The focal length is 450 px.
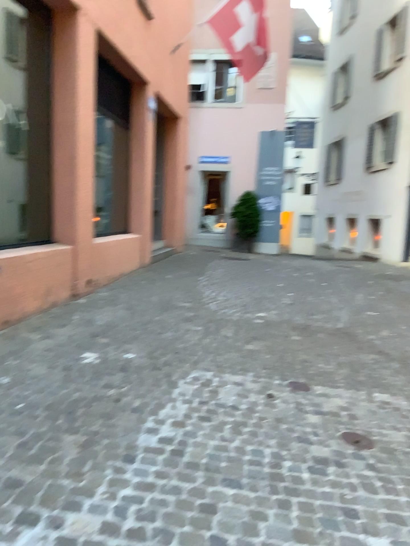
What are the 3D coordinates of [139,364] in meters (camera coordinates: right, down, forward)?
(-0.52, 0.78, 3.61)

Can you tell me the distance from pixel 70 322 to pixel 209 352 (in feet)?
4.77

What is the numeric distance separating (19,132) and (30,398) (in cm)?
296

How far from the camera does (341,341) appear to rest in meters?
4.89

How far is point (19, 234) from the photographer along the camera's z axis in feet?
15.7

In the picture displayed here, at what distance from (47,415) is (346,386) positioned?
2.31 meters

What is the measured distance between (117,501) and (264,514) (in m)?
0.65

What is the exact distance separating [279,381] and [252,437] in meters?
0.98

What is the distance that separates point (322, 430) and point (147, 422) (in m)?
1.10

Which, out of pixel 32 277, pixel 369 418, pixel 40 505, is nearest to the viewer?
pixel 40 505

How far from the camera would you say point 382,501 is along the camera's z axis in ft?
7.25

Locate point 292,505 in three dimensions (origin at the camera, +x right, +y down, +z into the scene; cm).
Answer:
(41, 110, 208)

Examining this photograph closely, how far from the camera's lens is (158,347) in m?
4.09

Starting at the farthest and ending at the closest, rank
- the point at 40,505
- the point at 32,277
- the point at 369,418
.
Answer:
the point at 32,277, the point at 369,418, the point at 40,505

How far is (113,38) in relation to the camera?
1.92 meters

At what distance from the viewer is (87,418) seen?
2.66 meters

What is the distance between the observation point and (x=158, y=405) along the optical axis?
9.61 feet

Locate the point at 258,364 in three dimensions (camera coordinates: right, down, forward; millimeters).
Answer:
(470, 849, 3934)

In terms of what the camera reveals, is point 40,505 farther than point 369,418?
No

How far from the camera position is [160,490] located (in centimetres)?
207

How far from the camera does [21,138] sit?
467 cm
